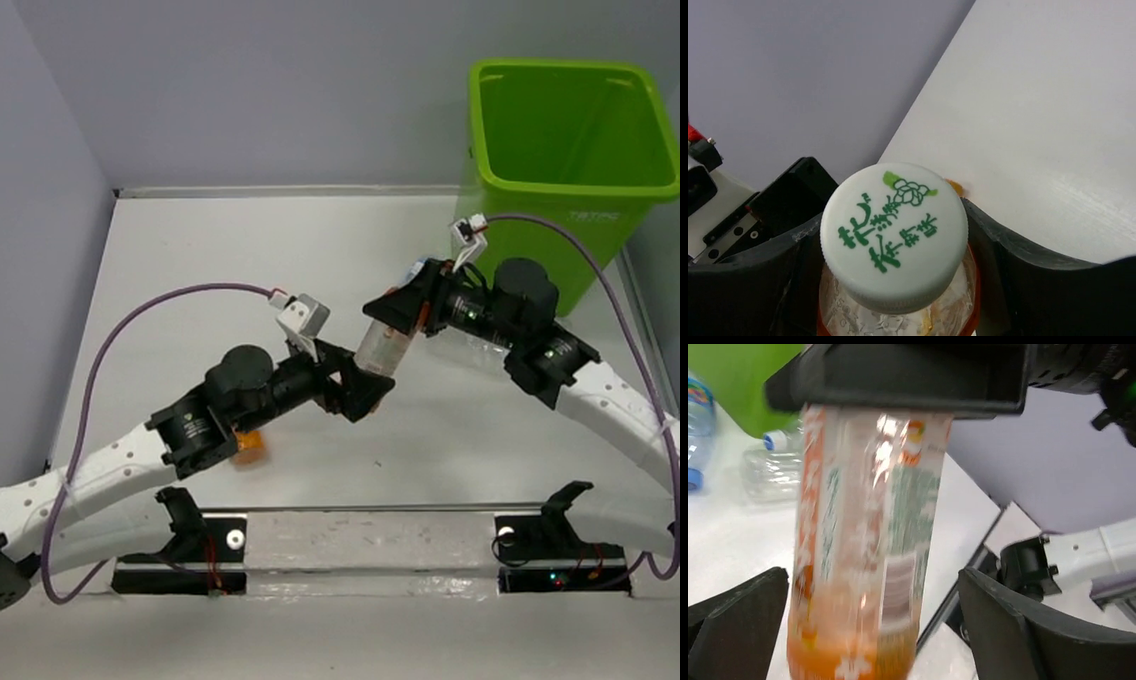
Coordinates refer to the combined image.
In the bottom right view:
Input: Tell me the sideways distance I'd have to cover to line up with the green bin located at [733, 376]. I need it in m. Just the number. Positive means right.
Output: -0.196
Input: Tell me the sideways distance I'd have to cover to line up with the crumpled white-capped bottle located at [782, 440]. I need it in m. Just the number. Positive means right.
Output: -0.138
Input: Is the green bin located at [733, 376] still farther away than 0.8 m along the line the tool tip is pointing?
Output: No
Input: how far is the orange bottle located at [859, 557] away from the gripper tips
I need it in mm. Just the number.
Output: 44
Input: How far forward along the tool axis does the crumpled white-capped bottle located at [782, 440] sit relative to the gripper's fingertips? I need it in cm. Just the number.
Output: 30.2
